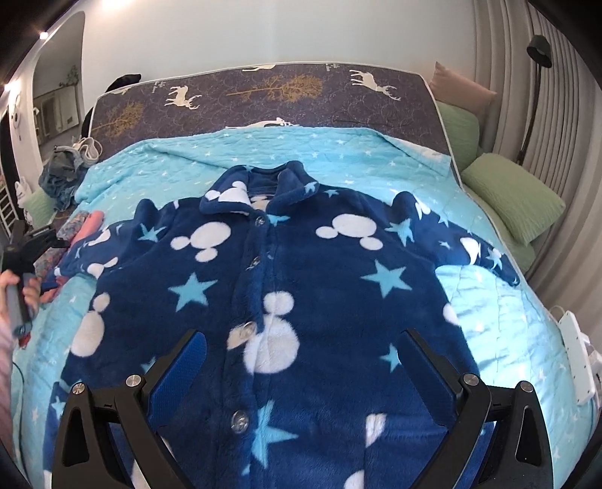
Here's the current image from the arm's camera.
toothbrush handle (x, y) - Can't see any toothbrush handle
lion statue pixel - Not in frame
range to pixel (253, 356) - 17.2 cm
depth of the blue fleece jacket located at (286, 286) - 23.4 cm
